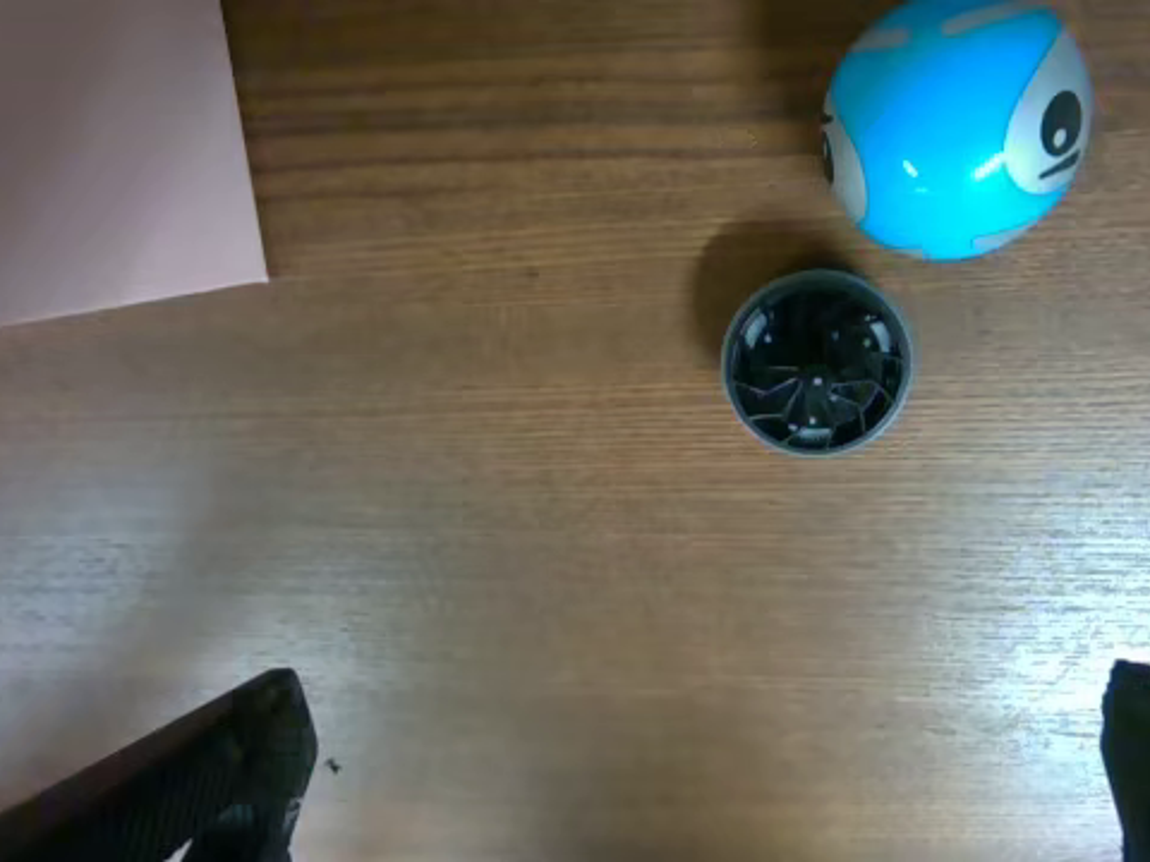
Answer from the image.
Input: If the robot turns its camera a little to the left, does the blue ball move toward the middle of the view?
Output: no
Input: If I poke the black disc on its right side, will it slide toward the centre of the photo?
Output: yes
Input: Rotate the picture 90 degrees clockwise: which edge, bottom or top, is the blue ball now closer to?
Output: bottom
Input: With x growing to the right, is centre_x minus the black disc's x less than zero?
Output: yes
